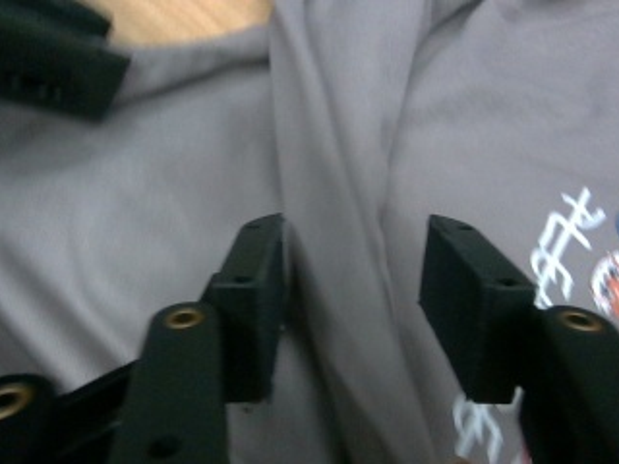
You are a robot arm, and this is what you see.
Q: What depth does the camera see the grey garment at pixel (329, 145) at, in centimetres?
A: 12cm
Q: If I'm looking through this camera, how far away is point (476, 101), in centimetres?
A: 15cm
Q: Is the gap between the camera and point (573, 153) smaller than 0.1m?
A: No
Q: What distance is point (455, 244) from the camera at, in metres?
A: 0.08m
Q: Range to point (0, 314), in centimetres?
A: 10cm
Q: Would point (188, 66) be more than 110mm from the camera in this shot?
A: Yes
